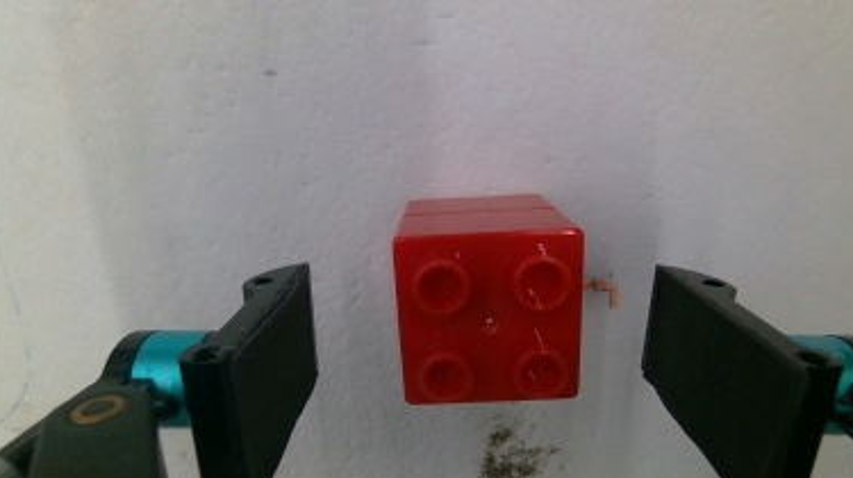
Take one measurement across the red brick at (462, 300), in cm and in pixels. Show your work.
Real span ≈ 3.0 cm
Opposite edges: (395, 303), (582, 295)
Span in the image = √((582 − 395)² + (303 − 295)²) = 187 px
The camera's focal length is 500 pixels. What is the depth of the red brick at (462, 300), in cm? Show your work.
Depth = focal length × real span ÷ span in the image = 500 × 3.0 ÷ 187 = 8.0 cm
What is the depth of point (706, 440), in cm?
8.2
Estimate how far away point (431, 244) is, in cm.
7.7
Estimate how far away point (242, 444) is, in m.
0.068
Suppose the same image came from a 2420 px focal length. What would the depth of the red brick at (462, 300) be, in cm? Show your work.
Depth = focal length × real span ÷ span in the image = 2420 × 3.0 ÷ 187 = 38.8 cm
